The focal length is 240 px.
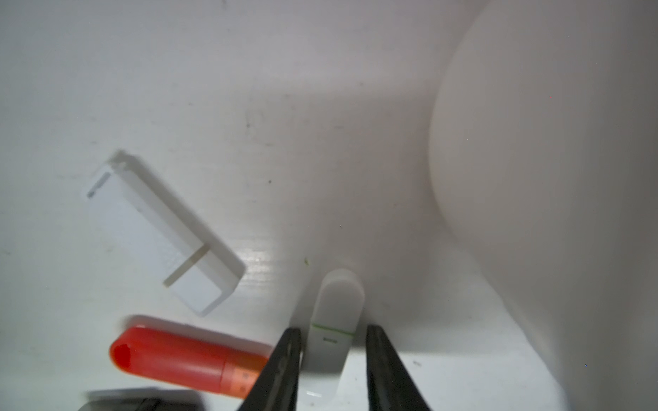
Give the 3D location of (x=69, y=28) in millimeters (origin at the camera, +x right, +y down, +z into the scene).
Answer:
(-68, -43, 61)

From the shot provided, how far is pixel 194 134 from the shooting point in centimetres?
7.0

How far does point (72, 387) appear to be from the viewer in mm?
98

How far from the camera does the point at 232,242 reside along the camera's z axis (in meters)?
0.08

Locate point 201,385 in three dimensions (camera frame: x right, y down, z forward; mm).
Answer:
(-48, 64, 90)

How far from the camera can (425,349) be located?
0.10 metres

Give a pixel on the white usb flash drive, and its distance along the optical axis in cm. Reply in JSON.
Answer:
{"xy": [338, 306], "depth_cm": 8.4}

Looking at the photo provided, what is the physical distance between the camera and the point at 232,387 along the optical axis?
9.0 centimetres

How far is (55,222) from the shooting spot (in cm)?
7.7

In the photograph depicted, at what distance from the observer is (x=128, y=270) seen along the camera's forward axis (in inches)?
3.24

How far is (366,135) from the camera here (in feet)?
0.23

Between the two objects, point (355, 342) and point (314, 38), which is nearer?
point (314, 38)

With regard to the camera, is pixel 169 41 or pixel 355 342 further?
pixel 355 342

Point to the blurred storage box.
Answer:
(538,177)

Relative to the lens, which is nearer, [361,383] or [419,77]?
[419,77]

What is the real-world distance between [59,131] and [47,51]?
0.02m

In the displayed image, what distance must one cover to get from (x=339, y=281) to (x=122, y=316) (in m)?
0.08

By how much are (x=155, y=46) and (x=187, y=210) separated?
0.142ft

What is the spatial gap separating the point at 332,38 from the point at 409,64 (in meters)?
0.02
